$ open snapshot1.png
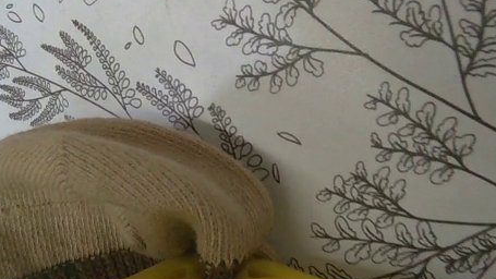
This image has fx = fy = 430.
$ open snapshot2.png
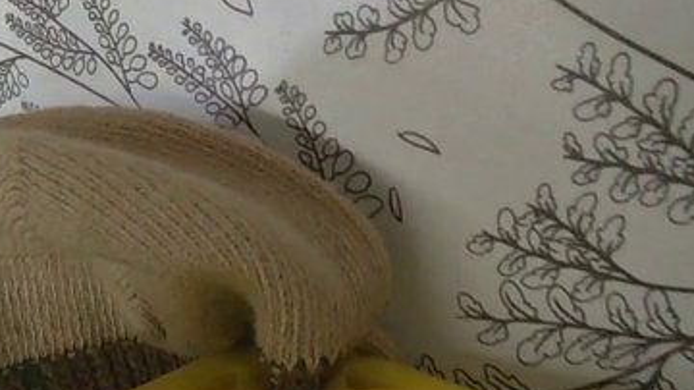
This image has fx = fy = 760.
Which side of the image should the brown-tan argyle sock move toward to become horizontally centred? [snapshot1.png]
right

